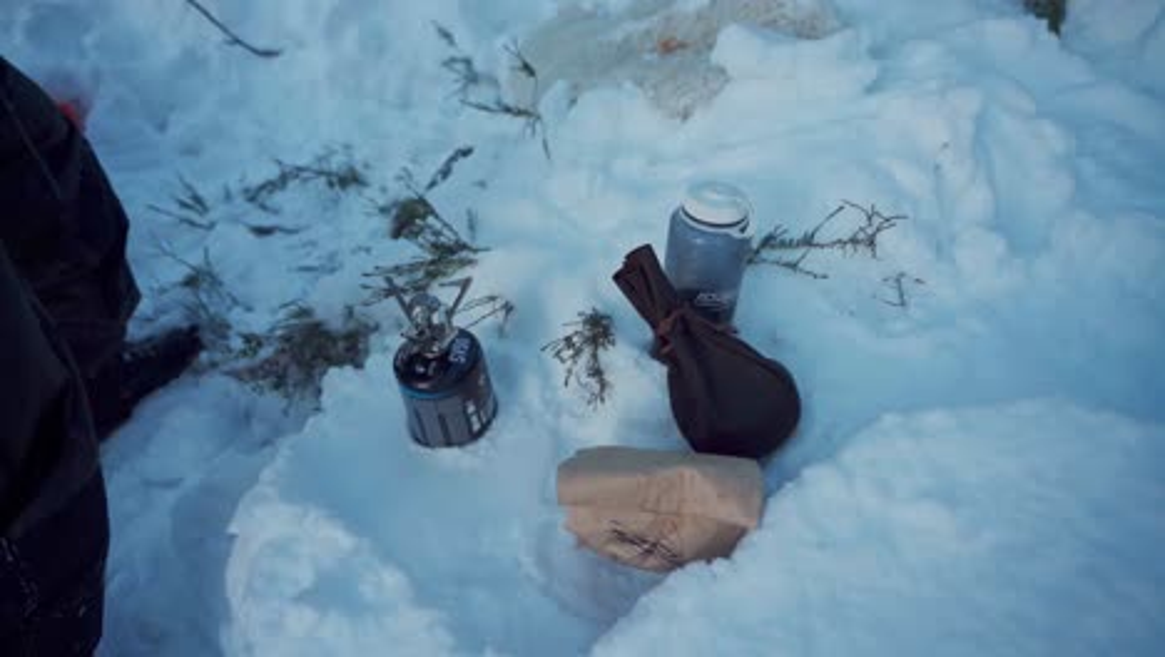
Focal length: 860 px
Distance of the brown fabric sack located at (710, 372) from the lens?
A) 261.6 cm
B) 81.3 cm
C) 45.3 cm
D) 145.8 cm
B)

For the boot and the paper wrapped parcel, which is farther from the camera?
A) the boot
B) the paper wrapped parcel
A)

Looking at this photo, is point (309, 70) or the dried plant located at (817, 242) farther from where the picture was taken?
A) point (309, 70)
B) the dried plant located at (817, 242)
A)

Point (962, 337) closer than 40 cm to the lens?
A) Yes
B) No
B)

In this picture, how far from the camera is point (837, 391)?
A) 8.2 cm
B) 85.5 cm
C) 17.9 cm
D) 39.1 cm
B)

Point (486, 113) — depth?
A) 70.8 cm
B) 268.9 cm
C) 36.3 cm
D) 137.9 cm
D)

